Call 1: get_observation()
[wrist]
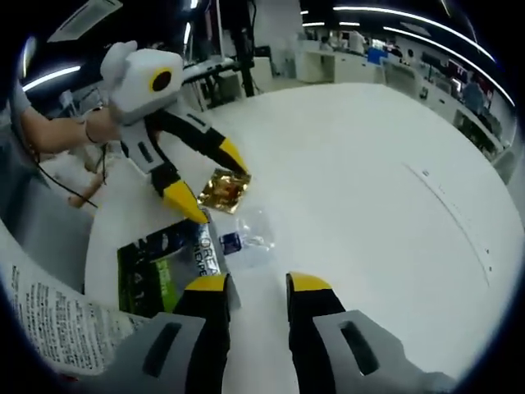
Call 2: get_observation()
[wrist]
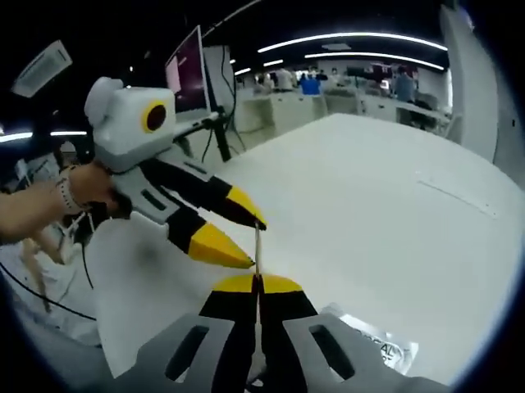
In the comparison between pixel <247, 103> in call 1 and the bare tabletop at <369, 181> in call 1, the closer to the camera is the bare tabletop at <369, 181> in call 1.
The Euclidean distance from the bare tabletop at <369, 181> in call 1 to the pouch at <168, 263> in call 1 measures 270 mm.
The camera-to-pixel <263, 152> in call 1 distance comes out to 272 mm.
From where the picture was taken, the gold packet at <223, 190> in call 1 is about 226 mm away.
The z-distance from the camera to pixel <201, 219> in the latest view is 124 mm.
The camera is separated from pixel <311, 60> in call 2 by 3608 mm.
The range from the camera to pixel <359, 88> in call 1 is 495 mm.
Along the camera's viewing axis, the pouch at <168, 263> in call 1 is 163 mm out.
